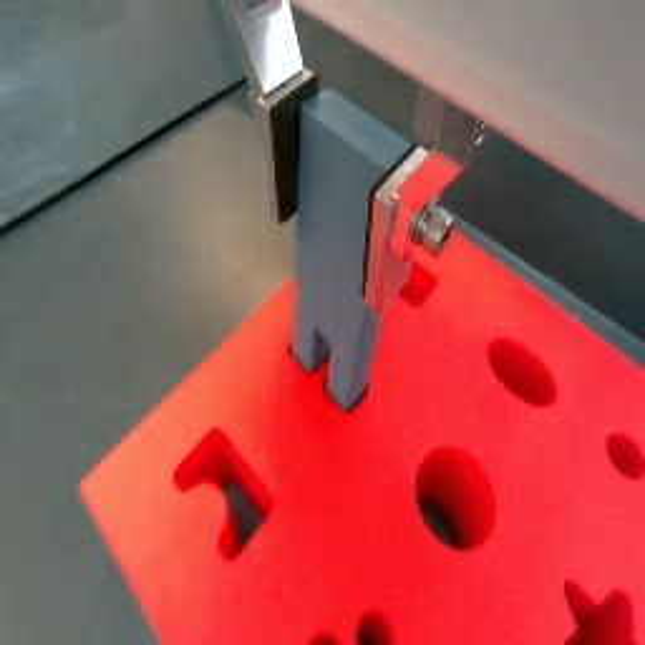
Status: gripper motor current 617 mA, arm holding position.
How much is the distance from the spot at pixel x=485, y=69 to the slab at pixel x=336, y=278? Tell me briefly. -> Straight line: 8.8cm.
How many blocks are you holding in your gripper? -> You are holding one block.
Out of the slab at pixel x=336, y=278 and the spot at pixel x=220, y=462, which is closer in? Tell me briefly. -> The slab at pixel x=336, y=278 is closer.
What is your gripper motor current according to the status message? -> The gripper motor current is 617 mA.
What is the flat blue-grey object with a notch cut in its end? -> A notched block
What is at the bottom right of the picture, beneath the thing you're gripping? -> A red board with shaped holes
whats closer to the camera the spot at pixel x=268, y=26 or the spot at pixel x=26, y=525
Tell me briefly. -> I'd say the spot at pixel x=268, y=26.
